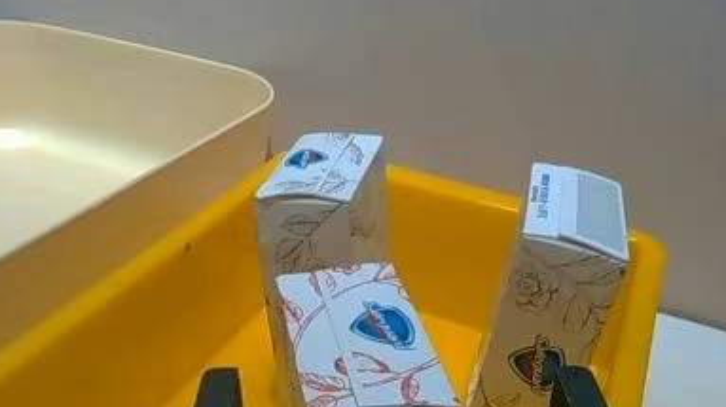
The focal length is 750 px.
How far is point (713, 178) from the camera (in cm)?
36.1
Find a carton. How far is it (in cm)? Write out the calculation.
Position in the image: (569, 252)
Opposite edges: (499, 301), (601, 330)
Apparent size = sqrt((601 - 499)^2 + (330 - 301)^2) = 106 px
True size: about 3.5 cm
Depth = focal length * true size / apparent size = 750 * 3.5 / 106 = 24.8 cm
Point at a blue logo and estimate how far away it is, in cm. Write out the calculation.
Position in the image: (383, 326)
Opposite edges: (359, 318), (414, 332)
Apparent size = sqrt((414 - 359)^2 + (332 - 318)^2) = 57 px
True size: about 1.5 cm
Depth = focal length * true size / apparent size = 750 * 1.5 / 57 = 19.7 cm
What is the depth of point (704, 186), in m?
0.365
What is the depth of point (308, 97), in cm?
43.8
